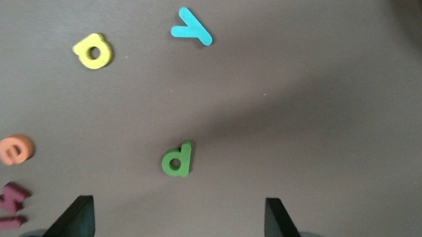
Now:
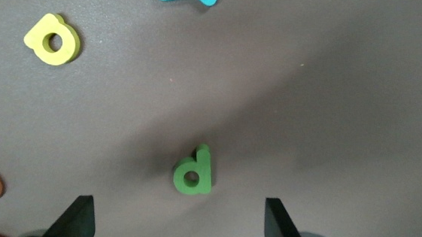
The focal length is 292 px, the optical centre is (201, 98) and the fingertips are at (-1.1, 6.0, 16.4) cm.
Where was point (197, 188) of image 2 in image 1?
[178, 171]
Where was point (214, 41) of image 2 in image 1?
[206, 69]
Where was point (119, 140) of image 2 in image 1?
[126, 128]
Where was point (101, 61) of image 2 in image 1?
[124, 70]
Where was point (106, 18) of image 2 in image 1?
[133, 41]
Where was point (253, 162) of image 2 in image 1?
[222, 158]
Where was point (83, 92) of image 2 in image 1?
[107, 90]
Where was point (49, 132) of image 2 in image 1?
[76, 115]
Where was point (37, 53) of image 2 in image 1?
[80, 58]
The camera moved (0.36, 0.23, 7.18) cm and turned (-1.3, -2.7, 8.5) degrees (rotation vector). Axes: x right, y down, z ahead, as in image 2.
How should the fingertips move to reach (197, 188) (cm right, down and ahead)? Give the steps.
Match in image 1: (178, 171)
Lens distortion: small
Without the rotation = (178, 171) rotated by (1.3, 2.7, -8.5) degrees = (202, 165)
Disparity in y = 165 − 188 = -23 px
Pixels from centre = 165 − 98 = 67 px
Depth = (focal length × move down − pixels from centre × move ahead) / disparity = (292 × 0.23 − 67 × 7.18) / (-23) = (67.16 − 481.06) / (-23) = -413.9 / (-23) = 18.0 cm
Right of the camera = (x − centre x) × depth / focal length = (197 − 201) × 18.0 / 292 = -0.2 cm
Down from the camera = (y − centre y) × depth / focal length = (188 − 98) × 18.0 / 292 = 5.5 cm
Offset = (right, down, depth) − fingertips = (-0.2, 5.5, 18.0) − (-1.1, 6.0, 16.4) = (0.9, -0.5, 1.6) cm
Is that point where the fingertips would close? no
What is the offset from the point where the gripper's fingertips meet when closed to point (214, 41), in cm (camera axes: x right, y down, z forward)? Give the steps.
Match in image 1: (206, 69)
Lens distortion: small
Without the rotation = (206, 69) rotated by (1.3, 2.7, -8.5) degrees = (215, 61)
Disparity in y = 61 − 41 = 20 px
Pixels from centre = 61 − 98 = -37 px
Depth = (focal length × move down − pixels from centre × move ahead) / disparity = (292 × 0.23 − (-37) × 7.18) / 20 = (67.16 − (-265.66)) / 20 = 332.82 / 20 = 16.6 cm
Right of the camera = (x − centre x) × depth / focal length = (214 − 201) × 16.6 / 292 = 0.7 cm
Down from the camera = (y − centre y) × depth / focal length = (41 − 98) × 16.6 / 292 = -3.2 cm
Offset = (right, down, depth) − fingertips = (0.7, -3.2, 16.6) − (-1.1, 6.0, 16.4) = (1.8, -9.2, 0.2) cm
Is that point where the fingertips would close? no
